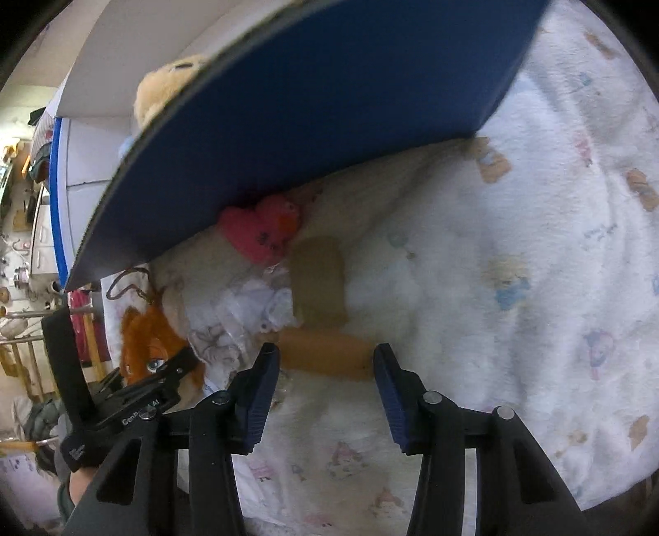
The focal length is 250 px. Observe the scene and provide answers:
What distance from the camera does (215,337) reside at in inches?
7.18

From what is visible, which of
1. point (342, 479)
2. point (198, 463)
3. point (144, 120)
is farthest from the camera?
point (342, 479)

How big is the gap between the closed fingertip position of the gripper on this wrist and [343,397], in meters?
0.029

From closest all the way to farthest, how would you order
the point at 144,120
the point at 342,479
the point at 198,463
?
the point at 198,463 → the point at 144,120 → the point at 342,479

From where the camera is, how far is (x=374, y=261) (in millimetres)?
125

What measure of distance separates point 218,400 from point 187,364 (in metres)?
0.088

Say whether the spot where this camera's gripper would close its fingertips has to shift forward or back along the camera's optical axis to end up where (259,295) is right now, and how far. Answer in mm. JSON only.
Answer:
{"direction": "forward", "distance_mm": 21}

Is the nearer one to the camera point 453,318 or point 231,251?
point 453,318

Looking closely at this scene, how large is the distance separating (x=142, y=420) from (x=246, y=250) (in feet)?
0.332

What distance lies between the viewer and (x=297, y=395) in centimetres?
14.9

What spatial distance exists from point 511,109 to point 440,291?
10.9 centimetres

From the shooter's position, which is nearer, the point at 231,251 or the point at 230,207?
the point at 230,207

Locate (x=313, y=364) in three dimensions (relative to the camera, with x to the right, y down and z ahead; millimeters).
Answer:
(-7, 40, 127)

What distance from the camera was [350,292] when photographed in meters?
0.132

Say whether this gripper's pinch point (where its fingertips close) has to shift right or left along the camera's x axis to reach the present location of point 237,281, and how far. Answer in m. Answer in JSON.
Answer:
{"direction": "left", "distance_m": 0.062}

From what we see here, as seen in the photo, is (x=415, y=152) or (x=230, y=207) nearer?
(x=415, y=152)

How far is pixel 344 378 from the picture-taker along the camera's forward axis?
12.8 cm

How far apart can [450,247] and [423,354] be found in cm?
5.4

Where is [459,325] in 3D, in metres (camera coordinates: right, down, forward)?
(0.063, 0.018, 0.108)

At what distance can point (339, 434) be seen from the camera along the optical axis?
0.137 metres

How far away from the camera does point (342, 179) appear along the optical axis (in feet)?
0.419

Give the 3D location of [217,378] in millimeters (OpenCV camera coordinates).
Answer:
(-91, 76, 185)

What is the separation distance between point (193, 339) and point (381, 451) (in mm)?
171

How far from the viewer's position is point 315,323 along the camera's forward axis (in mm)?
134

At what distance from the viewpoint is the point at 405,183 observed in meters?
0.114

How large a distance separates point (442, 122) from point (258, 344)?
0.150 m

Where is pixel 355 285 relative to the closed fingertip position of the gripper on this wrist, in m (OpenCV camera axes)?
(0.013, -0.037, 0.001)
